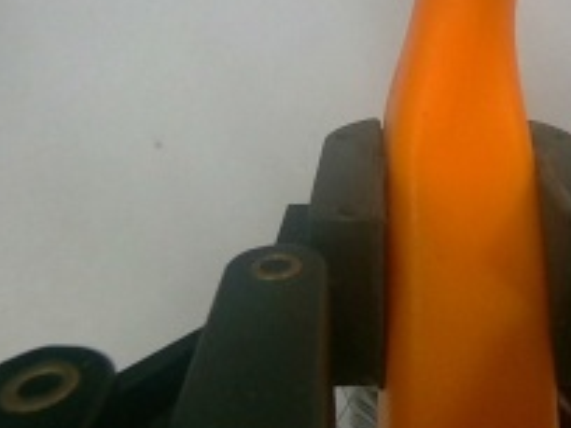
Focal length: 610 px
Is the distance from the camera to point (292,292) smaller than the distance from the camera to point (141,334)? Yes
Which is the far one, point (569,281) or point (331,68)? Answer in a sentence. That's point (331,68).
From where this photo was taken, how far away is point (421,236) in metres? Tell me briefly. Approximately 0.082 m.
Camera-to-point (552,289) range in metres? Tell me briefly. Estimated at 0.077 m.
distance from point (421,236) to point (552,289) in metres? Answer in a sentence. They're about 0.019 m apart.
